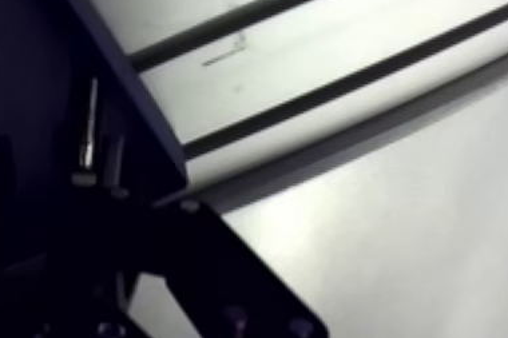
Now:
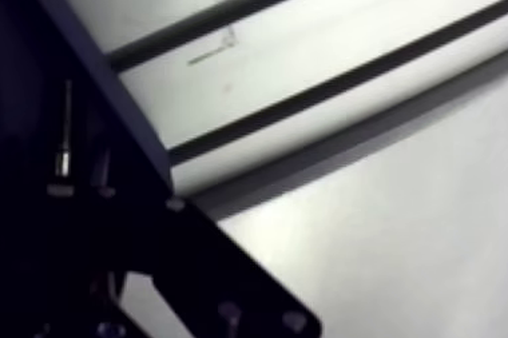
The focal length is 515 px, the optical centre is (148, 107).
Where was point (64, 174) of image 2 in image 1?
[88, 165]
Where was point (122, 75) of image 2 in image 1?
[142, 75]
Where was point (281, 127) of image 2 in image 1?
[288, 126]
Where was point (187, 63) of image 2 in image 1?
[201, 65]
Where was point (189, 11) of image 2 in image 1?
[203, 17]
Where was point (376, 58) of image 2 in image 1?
[377, 62]
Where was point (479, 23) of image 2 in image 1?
[476, 31]
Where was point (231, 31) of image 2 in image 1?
[242, 36]
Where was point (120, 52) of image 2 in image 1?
[140, 54]
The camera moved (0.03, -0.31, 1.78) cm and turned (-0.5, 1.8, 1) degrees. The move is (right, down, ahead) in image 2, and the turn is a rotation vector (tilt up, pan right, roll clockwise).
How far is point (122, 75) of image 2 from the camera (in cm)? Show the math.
In image 1: (142, 75)
Lens distortion: small
With the camera's turn undone = (142, 75) rotated by (0.5, -1.8, -1) degrees = (125, 71)
Shift in y = 71 - 75 = -4 px, too small to triangulate
Depth by eye ≈ 19.5 cm
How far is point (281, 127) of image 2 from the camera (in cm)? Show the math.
In image 1: (288, 126)
Lens distortion: small
With the camera's turn undone = (288, 126) rotated by (0.5, -1.8, -1) degrees = (271, 119)
Shift in x = 271 - 281 = -10 px
Pixels from centre = 271 - 148 = 123 px
Depth = (focal length * move right - pixels from centre * move ahead) / shift = (515 * 0.03 - 123 * 1.78) / (-10) = (15.45 - 218.94) / (-10) = -203.49 / (-10) = 20.3 cm
